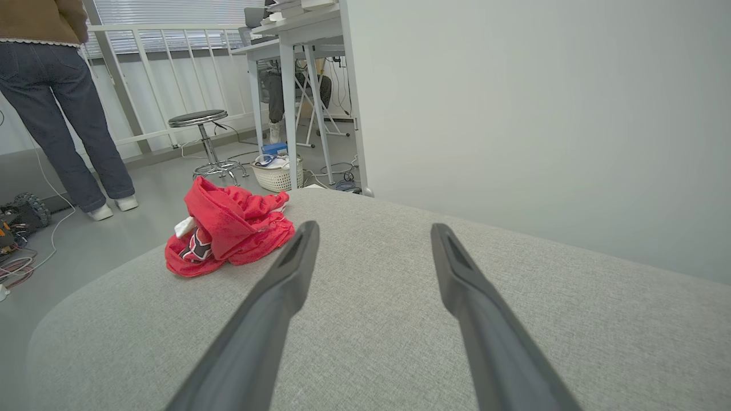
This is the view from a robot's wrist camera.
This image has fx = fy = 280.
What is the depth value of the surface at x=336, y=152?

~223.4 cm.

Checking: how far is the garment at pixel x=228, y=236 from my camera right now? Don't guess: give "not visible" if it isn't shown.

~31.6 cm.

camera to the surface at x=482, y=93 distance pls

~54.3 cm.

